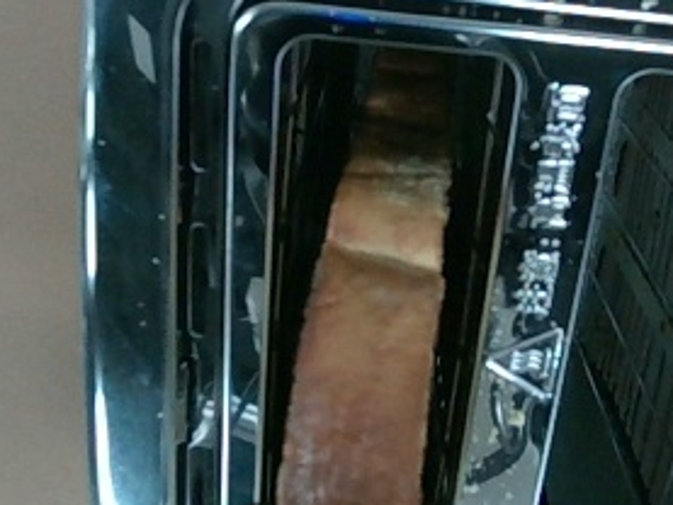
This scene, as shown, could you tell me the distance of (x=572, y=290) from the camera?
155 mm

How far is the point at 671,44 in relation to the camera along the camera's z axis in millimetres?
135

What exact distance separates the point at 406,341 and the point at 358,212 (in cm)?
2.3

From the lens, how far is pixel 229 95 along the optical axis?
143 mm

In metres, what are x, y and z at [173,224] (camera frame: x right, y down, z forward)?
(-0.026, -0.005, 0.152)

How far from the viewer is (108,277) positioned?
0.516 feet

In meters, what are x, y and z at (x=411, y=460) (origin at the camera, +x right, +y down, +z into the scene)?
(0.011, 0.029, 0.135)

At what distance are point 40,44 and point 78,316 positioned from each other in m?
0.107

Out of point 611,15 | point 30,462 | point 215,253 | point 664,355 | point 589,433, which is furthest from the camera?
point 30,462

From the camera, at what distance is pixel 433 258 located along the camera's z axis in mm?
142

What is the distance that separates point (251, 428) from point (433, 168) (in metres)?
0.057

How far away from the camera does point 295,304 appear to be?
0.531 ft

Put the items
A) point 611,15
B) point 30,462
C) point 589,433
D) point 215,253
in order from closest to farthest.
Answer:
point 611,15 → point 215,253 → point 589,433 → point 30,462

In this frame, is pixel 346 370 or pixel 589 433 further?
pixel 589 433

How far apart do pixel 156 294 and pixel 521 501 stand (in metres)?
0.077

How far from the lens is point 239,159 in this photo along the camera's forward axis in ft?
0.484

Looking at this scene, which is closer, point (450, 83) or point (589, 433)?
point (450, 83)

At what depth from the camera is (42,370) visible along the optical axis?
385mm

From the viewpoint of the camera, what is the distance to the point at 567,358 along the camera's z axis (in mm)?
161

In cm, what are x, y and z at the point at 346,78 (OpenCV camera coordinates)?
(0.2, -3.0, 16.1)

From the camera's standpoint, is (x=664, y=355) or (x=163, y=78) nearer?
(x=163, y=78)

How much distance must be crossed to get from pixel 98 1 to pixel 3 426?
29.8 cm

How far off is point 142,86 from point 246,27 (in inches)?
0.73
